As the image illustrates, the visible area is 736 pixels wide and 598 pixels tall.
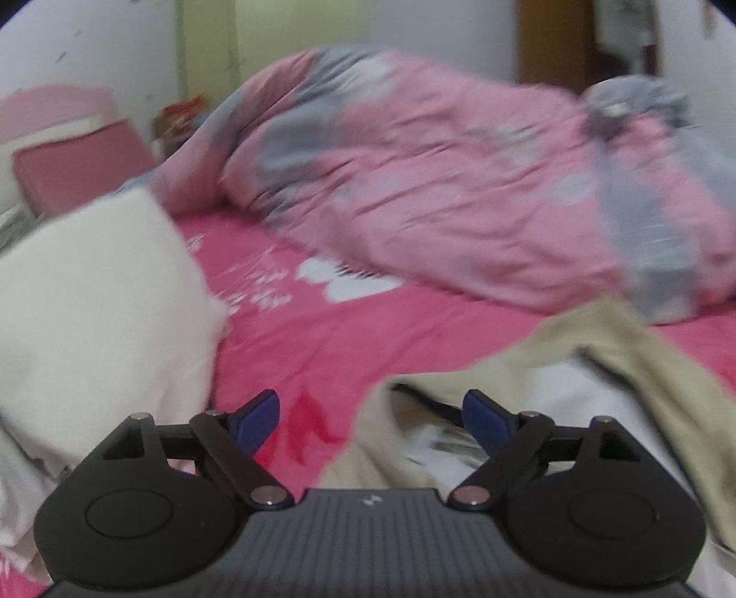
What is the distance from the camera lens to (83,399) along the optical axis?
17.8 cm

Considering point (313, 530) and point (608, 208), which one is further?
point (608, 208)

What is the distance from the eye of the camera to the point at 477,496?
0.057 metres

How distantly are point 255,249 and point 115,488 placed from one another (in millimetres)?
573

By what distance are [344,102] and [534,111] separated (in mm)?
396

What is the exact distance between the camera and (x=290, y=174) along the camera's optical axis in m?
0.601

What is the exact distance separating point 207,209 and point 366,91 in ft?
1.611

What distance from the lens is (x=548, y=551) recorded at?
41 millimetres

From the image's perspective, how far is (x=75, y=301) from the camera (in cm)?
20.3

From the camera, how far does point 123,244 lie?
0.269 m

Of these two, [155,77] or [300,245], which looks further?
[155,77]

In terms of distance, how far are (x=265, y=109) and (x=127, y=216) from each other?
0.467 meters

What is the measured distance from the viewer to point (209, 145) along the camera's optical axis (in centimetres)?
64.9

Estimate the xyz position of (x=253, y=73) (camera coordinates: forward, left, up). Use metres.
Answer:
(1.414, 0.615, 1.277)

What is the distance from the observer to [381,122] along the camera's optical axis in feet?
1.859

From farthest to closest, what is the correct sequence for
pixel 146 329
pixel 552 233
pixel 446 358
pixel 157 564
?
pixel 552 233 > pixel 446 358 > pixel 146 329 > pixel 157 564

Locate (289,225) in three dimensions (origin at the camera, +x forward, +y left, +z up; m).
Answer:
(0.610, 0.148, 0.166)

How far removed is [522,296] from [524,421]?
35.4cm

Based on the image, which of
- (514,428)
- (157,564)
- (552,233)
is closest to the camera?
(157,564)

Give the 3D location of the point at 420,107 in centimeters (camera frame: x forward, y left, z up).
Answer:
(56.6, -9.6, 39.5)

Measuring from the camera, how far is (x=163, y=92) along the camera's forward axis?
4.159 feet

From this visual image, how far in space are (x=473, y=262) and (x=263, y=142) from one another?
0.479 m

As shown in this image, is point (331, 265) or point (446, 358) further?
point (331, 265)
